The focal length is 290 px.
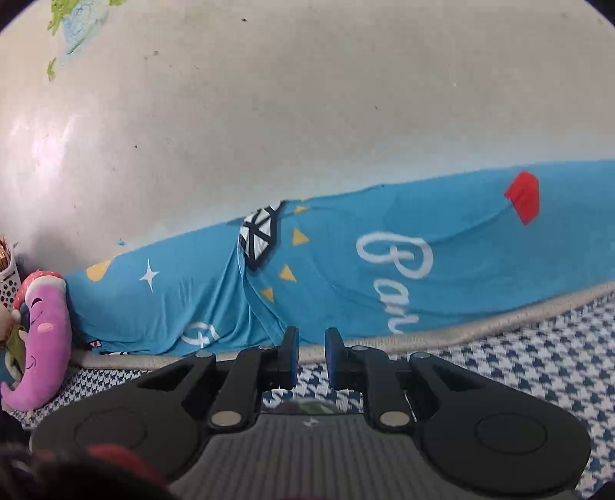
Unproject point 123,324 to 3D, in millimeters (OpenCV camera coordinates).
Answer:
(-345, 106, 441)

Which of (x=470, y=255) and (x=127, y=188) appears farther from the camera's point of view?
(x=127, y=188)

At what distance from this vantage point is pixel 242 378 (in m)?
0.077

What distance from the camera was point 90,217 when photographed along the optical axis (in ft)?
1.621

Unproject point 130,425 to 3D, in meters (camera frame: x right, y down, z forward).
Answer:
(-0.040, 0.036, 0.047)

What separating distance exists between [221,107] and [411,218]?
314 millimetres

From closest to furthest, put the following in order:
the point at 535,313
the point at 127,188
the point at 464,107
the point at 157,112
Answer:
the point at 535,313
the point at 464,107
the point at 157,112
the point at 127,188

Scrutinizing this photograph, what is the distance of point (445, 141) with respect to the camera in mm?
332

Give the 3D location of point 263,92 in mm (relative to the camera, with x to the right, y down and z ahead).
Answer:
(-66, -248, 349)

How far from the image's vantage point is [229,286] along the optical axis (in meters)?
0.364

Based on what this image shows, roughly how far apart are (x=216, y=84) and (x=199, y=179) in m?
0.156

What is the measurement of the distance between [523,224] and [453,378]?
294 mm

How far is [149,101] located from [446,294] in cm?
53.9

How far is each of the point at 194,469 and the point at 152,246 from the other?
0.456 meters

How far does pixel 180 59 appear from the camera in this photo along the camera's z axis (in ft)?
1.100

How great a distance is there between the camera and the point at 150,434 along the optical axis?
4.6cm

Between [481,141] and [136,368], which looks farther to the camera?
[136,368]

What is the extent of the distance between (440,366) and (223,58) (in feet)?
1.504

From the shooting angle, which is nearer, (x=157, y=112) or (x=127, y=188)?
(x=157, y=112)

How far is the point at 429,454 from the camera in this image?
4.4cm

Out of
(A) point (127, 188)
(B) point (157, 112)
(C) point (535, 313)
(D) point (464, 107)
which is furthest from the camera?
(A) point (127, 188)

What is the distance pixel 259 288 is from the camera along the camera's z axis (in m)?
0.353

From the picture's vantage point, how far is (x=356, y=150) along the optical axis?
1.194 ft
